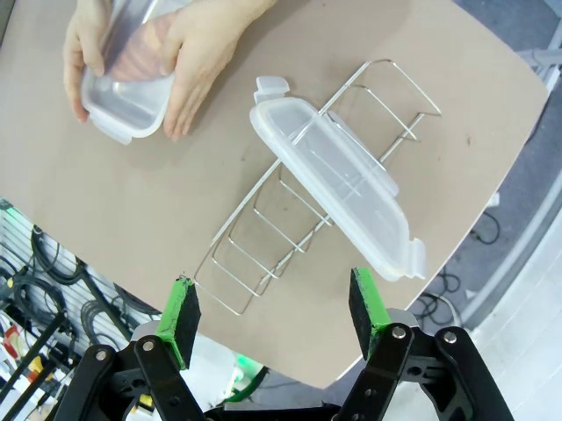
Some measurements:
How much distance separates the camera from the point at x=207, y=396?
58 cm
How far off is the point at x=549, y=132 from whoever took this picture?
110 cm
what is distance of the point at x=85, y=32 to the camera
24 cm
